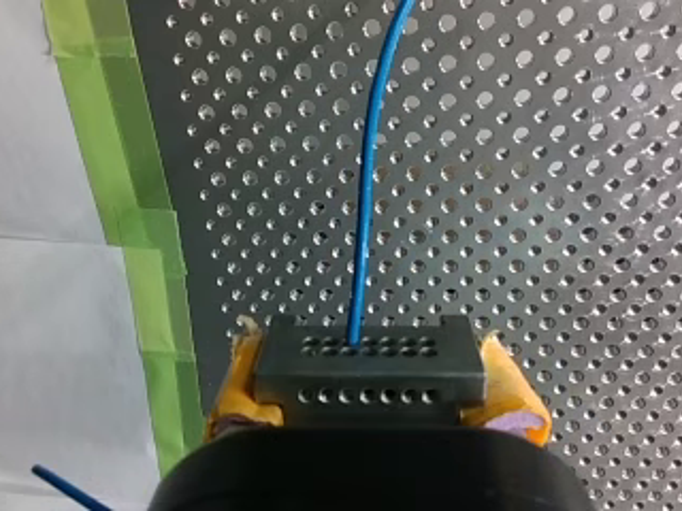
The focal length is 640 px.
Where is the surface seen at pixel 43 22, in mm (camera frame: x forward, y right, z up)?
(373, -168, 132)

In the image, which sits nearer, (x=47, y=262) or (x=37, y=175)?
(x=37, y=175)

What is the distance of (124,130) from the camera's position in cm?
39.2

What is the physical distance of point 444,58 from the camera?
347 mm

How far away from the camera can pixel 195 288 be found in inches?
16.97

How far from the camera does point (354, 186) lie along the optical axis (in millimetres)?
383

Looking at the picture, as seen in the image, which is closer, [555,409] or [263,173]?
[263,173]

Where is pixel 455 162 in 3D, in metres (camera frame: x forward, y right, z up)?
(0.368, 0.066, 0.053)

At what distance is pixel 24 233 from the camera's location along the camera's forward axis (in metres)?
0.436

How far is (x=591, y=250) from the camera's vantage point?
37.6 cm

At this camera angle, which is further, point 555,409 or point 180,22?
point 555,409

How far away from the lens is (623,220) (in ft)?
1.202

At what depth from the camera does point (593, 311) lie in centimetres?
39.3

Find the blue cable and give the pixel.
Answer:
(369, 179)

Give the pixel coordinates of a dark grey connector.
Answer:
[369,377]

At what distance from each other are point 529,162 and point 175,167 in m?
0.210

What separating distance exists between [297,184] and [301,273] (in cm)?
6.0

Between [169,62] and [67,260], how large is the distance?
159mm

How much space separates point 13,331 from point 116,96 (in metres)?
0.208
